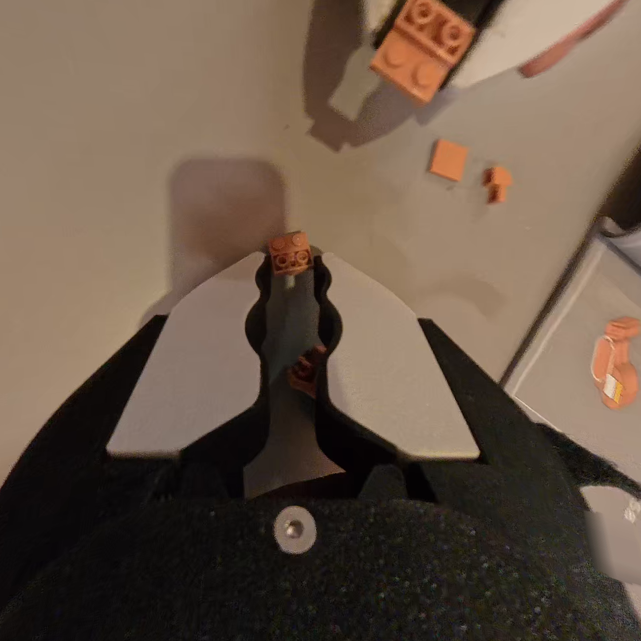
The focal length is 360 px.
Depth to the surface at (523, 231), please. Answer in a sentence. It's 18.2 centimeters away.
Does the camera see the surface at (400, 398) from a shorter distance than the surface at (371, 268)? Yes.
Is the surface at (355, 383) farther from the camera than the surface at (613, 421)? No.
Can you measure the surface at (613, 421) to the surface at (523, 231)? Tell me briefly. About 10.6 centimeters apart.
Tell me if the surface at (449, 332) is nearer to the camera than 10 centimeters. No.
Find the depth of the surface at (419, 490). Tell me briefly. Roughly 6.7 centimeters.
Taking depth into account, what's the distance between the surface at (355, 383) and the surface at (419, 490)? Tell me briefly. Best guess: 2.2 centimeters.
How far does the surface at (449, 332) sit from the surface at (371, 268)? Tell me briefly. 4.9 centimeters
